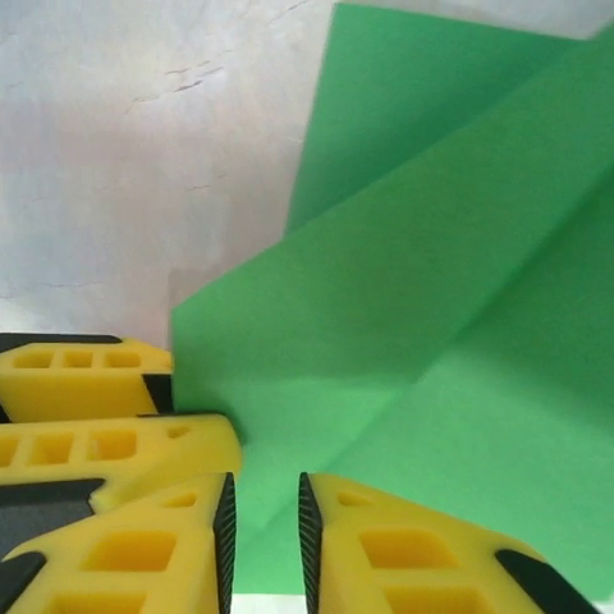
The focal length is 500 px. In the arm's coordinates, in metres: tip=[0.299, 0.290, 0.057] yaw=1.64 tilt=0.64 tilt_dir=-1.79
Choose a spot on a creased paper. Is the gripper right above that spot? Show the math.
Creased paper: pixel (470, 294)
Spot straight below the gripper: (357, 414)
Gap right in the image: about 0.021 m
Gap up in the image: about 0.033 m
Image right, in the arm's axes = (cos(yaw), sin(yaw)) = (cos(1.64), sin(1.64)) = (-0.069, 0.998)
Image up, in the arm's axes = (-sin(yaw), cos(yaw)) = (-0.998, -0.069)
Move = gap right * image right + gap up * image up = 0.021 * (-0.069, 0.998) + 0.033 * (-0.998, -0.069) = (-0.034, 0.019) m
Target = tip + move = (0.299, 0.290) + (-0.034, 0.019) = (0.265, 0.309) m
Length of the move = sqrt((-0.034)^2 + 0.019^2) = 0.039 m
Lined up (within 0.02 m)? 0.039 >= 0.02, so no
